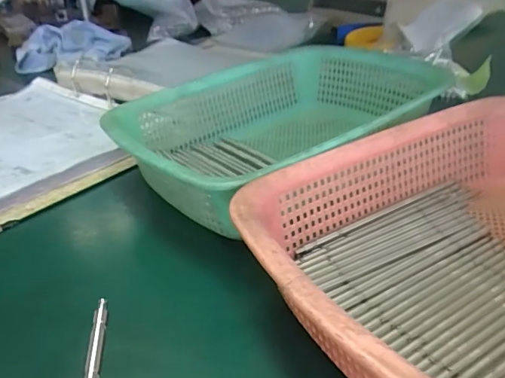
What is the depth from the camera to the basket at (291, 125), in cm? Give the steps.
Edge pixels: (185, 216), (418, 60)
True size across the view ≈ 27.9 cm
Size in the image = √((418 − 185)² + (216 − 60)²) = 280 px
Focal length ≈ 460 px
Distance from the camera = focal length × true size / size in the image = 460 × 27.9 / 280 = 45.8 cm
